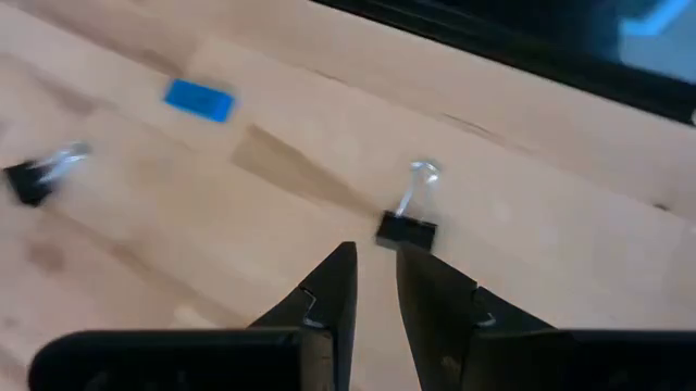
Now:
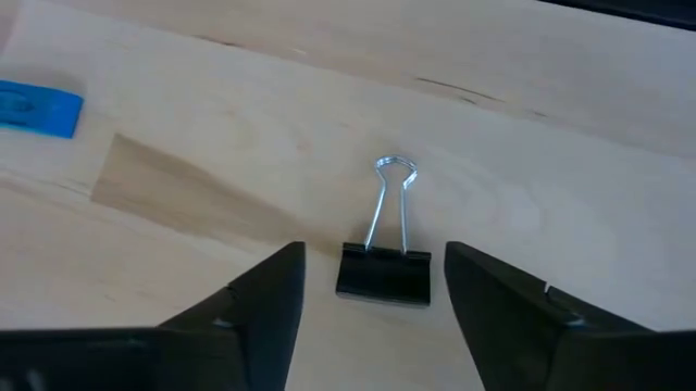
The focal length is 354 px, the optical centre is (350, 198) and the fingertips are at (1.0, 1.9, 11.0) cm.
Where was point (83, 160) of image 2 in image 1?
[228, 138]
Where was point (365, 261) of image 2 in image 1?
[396, 223]
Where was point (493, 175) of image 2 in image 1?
[487, 183]
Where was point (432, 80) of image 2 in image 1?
[454, 117]
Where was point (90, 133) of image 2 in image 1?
[236, 121]
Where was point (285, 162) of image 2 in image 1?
[354, 155]
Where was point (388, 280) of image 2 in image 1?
[407, 235]
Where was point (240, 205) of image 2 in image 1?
[323, 179]
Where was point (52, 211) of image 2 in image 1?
[206, 166]
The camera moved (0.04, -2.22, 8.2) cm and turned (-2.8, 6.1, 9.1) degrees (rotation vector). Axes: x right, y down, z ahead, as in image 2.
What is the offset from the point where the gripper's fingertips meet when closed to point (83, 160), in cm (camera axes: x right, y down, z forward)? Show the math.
Same point in image 1: (228, 138)
Lens distortion: small
With the camera's turn undone = (228, 138) rotated by (2.8, -6.1, -9.1) degrees = (173, 141)
Disparity in x = 173 - 83 = 90 px
Pixels from centre = 173 - 350 = -177 px
Depth = (focal length * move right - pixels from centre * move ahead) / disparity = (354 * 0.04 - (-177) * 8.2) / 90 = (14.16 - (-1451.4)) / 90 = 1465.56 / 90 = 16.3 cm
Right of the camera ≈ -12.5 cm
Down from the camera ≈ -1.8 cm
From the fingertips = (right, down, depth) - fingertips = (-12.5, -1.8, 16.3) - (1.0, 1.9, 11.0) = (-13.5, -3.7, 5.3) cm
Between the fingers? no
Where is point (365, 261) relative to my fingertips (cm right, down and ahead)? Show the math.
Same point in image 1: (396, 223)
Lens distortion: small
With the camera's turn undone = (396, 223) rotated by (2.8, -6.1, -9.1) degrees = (360, 201)
Disparity in y = 201 - 261 = -60 px
Pixels from centre = 201 - 198 = 3 px
Depth = (focal length * move down - pixels from centre * move ahead) / disparity = (354 * (-2.22) - 3 * 8.2) / (-60) = (-785.88 - 24.6) / (-60) = -810.48 / (-60) = 13.5 cm
Right of the camera = (x - centre x) * depth / focal length = (365 - 350) * 13.5 / 354 = 0.6 cm
Down from the camera = (y - centre y) * depth / focal length = (261 - 198) * 13.5 / 354 = 2.4 cm
From the fingertips = (right, down, depth) - fingertips = (0.6, 2.4, 13.5) - (1.0, 1.9, 11.0) = (-0.4, 0.5, 2.5) cm
Between the fingers? no
